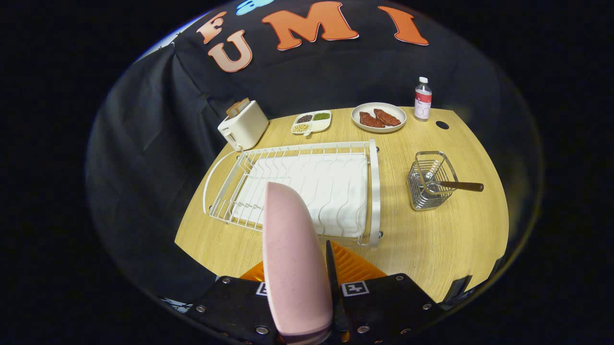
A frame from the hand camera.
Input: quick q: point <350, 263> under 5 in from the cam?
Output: yes
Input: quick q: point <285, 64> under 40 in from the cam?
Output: yes
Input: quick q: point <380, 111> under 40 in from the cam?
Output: yes
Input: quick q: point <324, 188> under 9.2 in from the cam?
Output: no
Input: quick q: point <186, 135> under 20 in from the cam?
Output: no
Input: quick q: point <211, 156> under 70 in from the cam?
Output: yes
